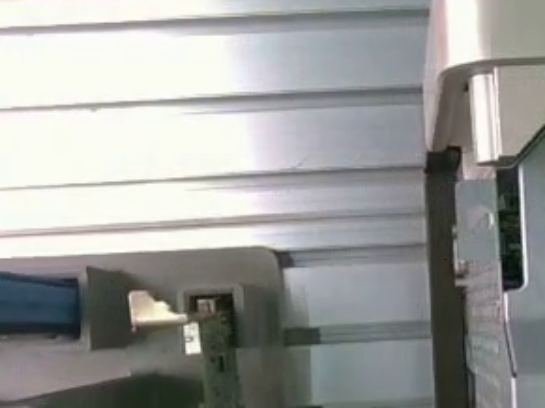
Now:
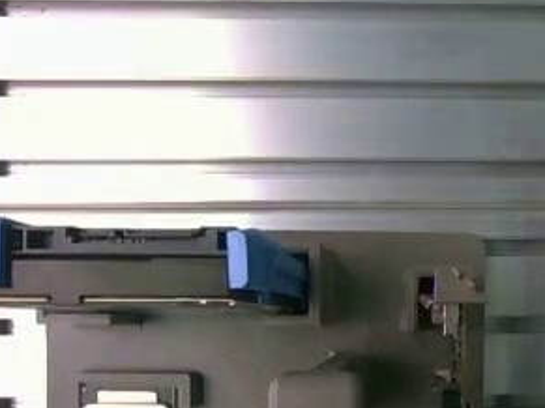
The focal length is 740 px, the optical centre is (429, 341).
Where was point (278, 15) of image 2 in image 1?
[57, 39]
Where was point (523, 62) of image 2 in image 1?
[305, 71]
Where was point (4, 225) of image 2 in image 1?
out of view
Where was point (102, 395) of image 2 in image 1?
out of view
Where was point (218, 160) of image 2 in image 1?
[6, 187]
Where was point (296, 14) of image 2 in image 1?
[76, 36]
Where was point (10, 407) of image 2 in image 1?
out of view
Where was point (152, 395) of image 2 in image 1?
out of view
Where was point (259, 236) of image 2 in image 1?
out of view
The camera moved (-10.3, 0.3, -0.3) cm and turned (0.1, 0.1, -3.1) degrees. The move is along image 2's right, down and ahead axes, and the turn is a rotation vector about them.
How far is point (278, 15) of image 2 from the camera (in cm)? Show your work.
In image 1: (57, 39)
Lens distortion: small
With the camera's turn undone = (57, 39) rotated by (-0.1, -0.1, 3.1) degrees = (73, 21)
Disparity in x = 73 − 278 = -205 px
Pixels from centre = 73 − 429 = -356 px
Depth = (focal length × move right − pixels from centre × move ahead) ÷ disparity = (740 × (-10.3) − (-356) × (-0.3)) ÷ (-205) = (-7622 − 106.8) ÷ (-205) = -7728.8 ÷ (-205) = 37.7 cm
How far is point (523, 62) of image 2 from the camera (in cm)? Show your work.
In image 1: (305, 71)
Lens distortion: small
With the camera's turn undone = (305, 71) rotated by (-0.1, -0.1, 3.1) degrees = (318, 66)
Disparity in x = 318 − 523 = -205 px
Pixels from centre = 318 − 429 = -111 px
Depth = (focal length × move right − pixels from centre × move ahead) ÷ disparity = (740 × (-10.3) − (-111) × (-0.3)) ÷ (-205) = (-7622 − 33.3) ÷ (-205) = -7655.3 ÷ (-205) = 37.3 cm
